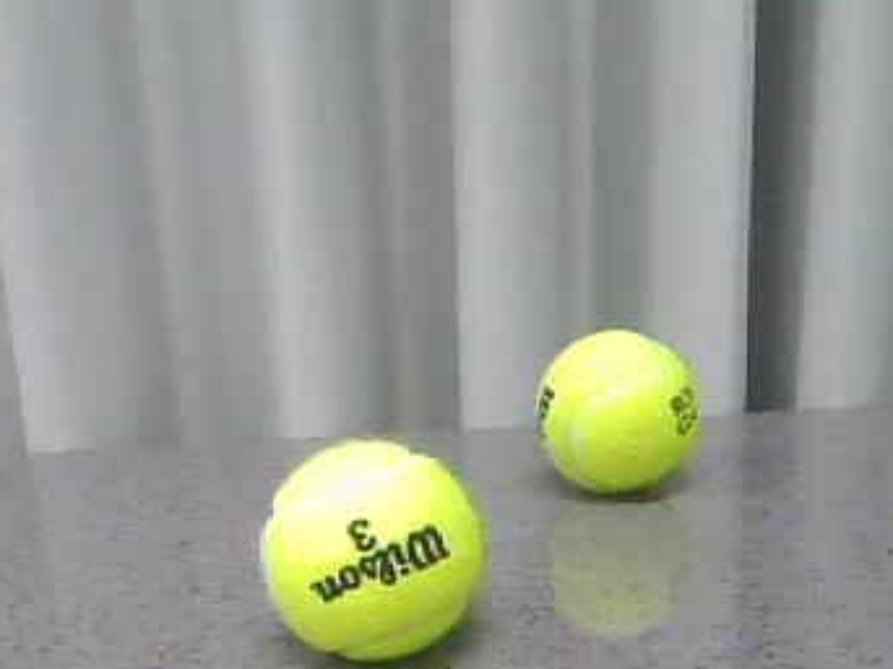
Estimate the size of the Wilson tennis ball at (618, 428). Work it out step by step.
Real span ≈ 6.6 cm
Edges: (618, 331), (618, 490)
Span in pixels = 490 - 331 = 159 px
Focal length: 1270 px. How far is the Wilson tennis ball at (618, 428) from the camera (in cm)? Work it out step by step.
Distance = focal length × real span / span in pixels = 1270 × 6.6 / 159 = 52.7 cm
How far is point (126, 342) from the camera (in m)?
0.667
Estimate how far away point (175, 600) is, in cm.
45.7
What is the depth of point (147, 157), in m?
0.643
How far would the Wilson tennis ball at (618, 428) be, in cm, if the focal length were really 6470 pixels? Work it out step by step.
Distance = focal length × real span / span in pixels = 6470 × 6.6 / 159 = 268.6 cm
